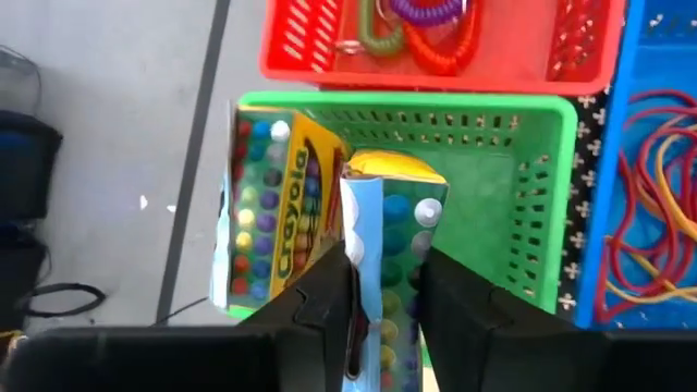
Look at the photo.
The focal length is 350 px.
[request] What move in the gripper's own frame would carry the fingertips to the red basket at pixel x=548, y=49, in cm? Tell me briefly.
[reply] 9.4 centimeters to the right, 6.7 centimeters up and 10.5 centimeters forward.
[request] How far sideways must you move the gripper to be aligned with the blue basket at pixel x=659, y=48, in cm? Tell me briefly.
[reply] It comes to 13.5 centimeters to the right.
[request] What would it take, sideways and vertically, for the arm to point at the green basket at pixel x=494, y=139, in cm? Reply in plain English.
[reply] 6.1 centimeters to the right and 2.3 centimeters up to line up with the green basket at pixel x=494, y=139.
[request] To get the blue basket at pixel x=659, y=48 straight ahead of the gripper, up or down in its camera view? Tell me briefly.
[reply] Up.
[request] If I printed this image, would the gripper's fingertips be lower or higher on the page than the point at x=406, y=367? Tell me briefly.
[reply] The gripper's fingertips are higher in the image.
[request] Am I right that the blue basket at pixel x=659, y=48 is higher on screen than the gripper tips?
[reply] Yes.
